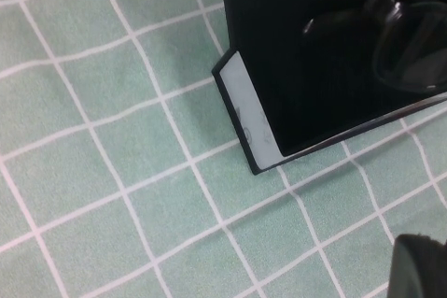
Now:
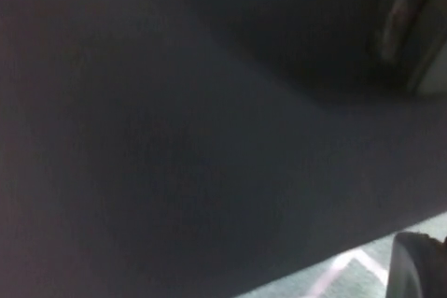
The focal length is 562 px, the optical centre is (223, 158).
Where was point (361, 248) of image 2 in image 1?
[377, 147]
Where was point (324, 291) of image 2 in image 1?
[359, 156]
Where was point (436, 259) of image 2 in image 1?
on the gripper
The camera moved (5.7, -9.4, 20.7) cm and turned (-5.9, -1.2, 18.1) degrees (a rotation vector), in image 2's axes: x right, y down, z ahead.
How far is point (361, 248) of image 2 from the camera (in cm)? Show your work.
Same point in image 1: (377, 147)
Lens distortion: small
Corrected for the turn = (377, 147) rotated by (5.9, 1.2, -18.1) degrees = (371, 39)
Shift in y = 39 - 248 = -209 px
Pixels from centre = 39 - 158 = -119 px
Depth = (focal length * move down - pixels from centre * move ahead) / shift = (562 * (-9.4) - (-119) * 20.7) / (-209) = (-5282.8 - (-2463.3)) / (-209) = -2819.5 / (-209) = 13.5 cm
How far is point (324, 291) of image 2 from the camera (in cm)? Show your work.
Same point in image 1: (359, 156)
Lens distortion: small
Corrected for the turn = (359, 156) rotated by (5.9, 1.2, -18.1) degrees = (356, 54)
Shift in y = 54 - 291 = -237 px
Pixels from centre = 54 - 158 = -104 px
Depth = (focal length * move down - pixels from centre * move ahead) / shift = (562 * (-9.4) - (-104) * 20.7) / (-237) = (-5282.8 - (-2152.8)) / (-237) = -3130 / (-237) = 13.2 cm
